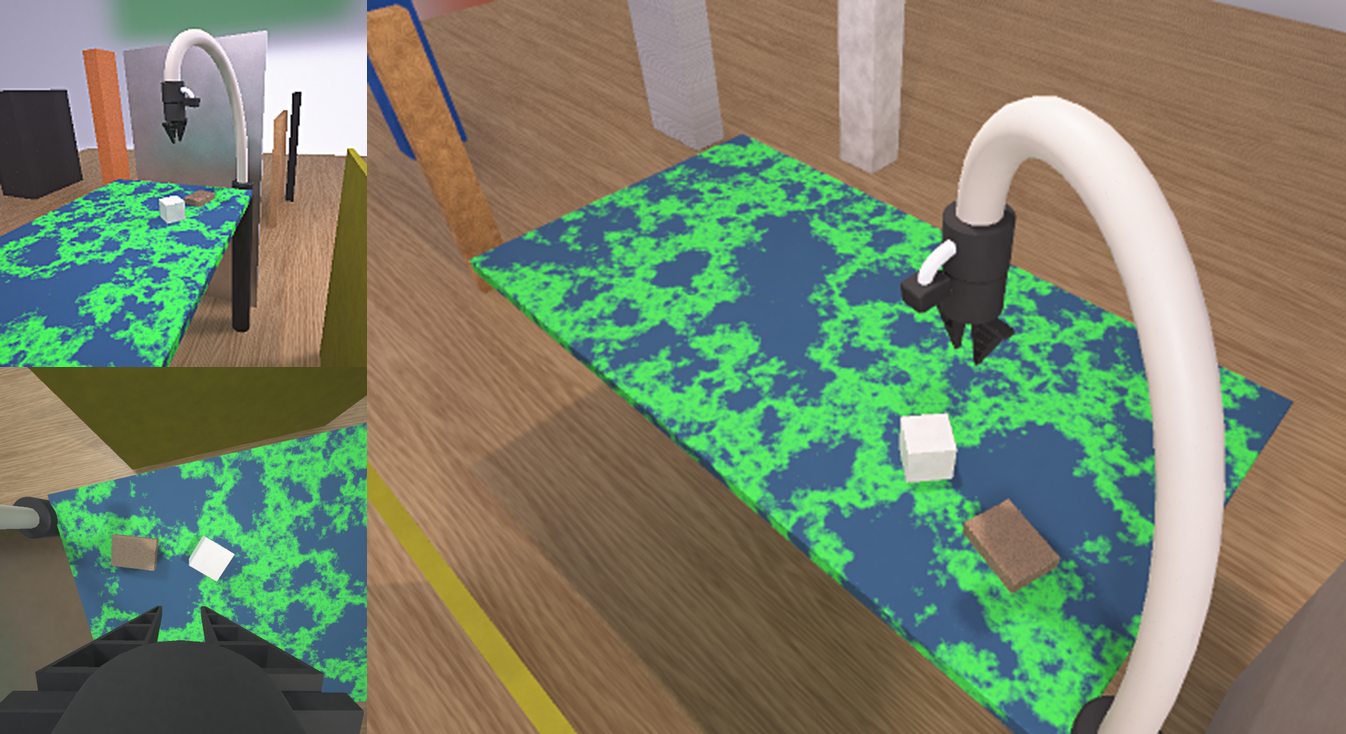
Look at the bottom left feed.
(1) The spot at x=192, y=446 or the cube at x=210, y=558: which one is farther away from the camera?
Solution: the spot at x=192, y=446
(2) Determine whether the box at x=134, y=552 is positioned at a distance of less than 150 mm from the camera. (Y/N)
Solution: N
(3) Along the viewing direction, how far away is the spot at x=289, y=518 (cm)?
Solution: about 32.6 cm
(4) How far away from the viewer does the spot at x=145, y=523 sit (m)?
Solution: about 0.341 m
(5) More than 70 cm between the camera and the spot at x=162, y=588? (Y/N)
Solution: N
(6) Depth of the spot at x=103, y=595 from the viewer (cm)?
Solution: about 37.3 cm
